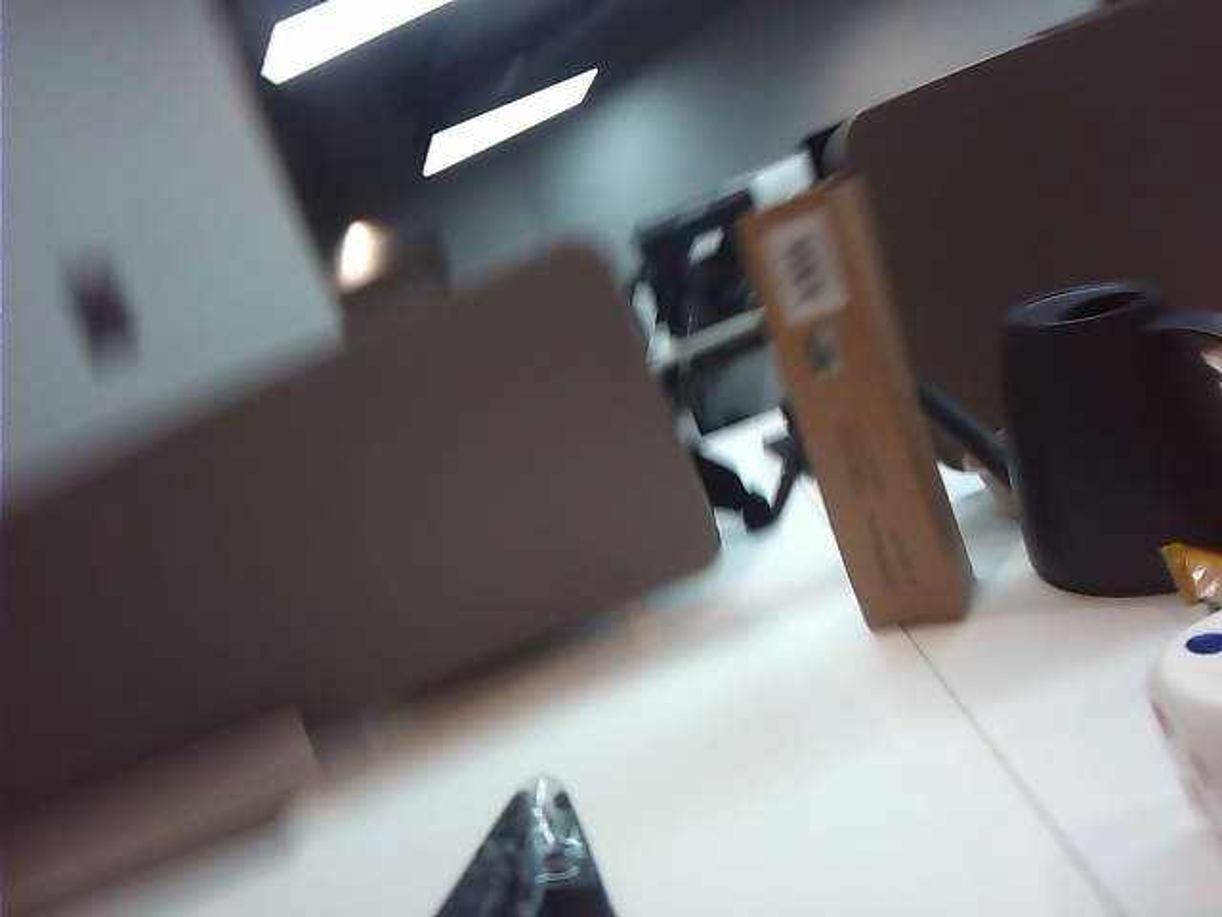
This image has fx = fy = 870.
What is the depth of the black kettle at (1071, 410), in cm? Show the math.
Real size ~ 18.8 cm
Opposite edges: (1071, 291), (1071, 589)
Apparent size = 589 - 291 = 298 px
Distance = focal length * real size / apparent size = 870 * 18.8 / 298 = 54.9 cm
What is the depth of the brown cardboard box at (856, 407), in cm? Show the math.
Real size ~ 29.3 cm
Opposite edges: (796, 197), (917, 621)
Apparent size = sqrt((917 - 796)**2 + (621 - 197)**2) = 441 px
Distance = focal length * real size / apparent size = 870 * 29.3 / 441 = 57.8 cm
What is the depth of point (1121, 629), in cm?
49.3
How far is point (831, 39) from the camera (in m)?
4.107
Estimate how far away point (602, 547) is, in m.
0.787
